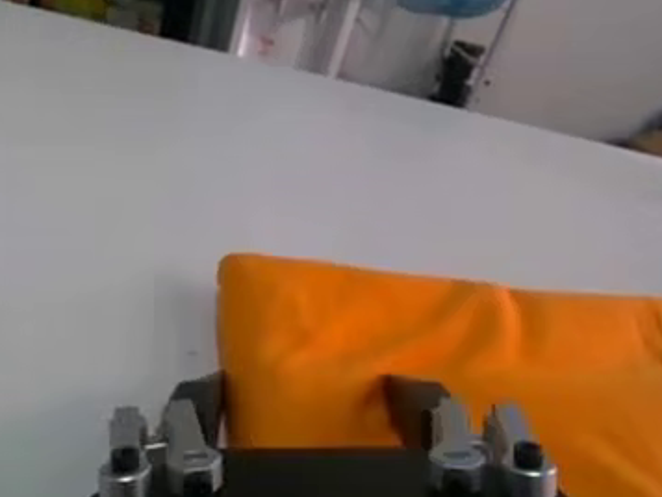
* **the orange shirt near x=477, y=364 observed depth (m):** 0.27
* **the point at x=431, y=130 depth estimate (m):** 0.59
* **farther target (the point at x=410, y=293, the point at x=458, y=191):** point at x=458, y=191
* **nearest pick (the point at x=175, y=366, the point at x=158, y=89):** point at x=175, y=366
